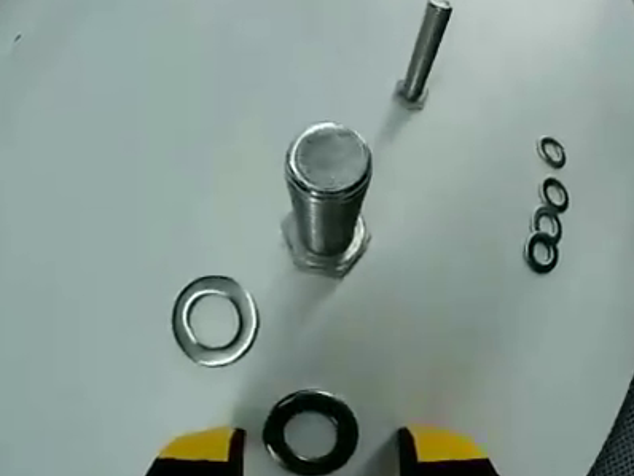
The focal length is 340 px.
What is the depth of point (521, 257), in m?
0.135
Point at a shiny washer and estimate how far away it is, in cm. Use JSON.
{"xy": [206, 285], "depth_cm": 13.5}
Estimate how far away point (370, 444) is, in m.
0.125
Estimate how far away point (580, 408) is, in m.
0.123
